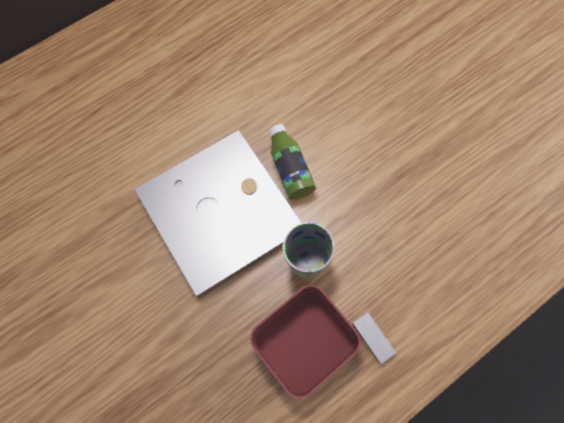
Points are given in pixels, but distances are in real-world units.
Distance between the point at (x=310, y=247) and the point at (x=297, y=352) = 0.17 m
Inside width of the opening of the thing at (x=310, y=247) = 0.07 m
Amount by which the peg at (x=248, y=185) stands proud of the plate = 0.01 m
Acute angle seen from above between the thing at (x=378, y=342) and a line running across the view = 57°
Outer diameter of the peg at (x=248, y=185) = 0.03 m
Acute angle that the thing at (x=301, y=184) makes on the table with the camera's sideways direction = 69°
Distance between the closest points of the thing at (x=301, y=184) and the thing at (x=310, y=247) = 0.08 m
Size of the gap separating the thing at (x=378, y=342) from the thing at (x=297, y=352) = 0.01 m
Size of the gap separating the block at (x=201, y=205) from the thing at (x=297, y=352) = 0.09 m
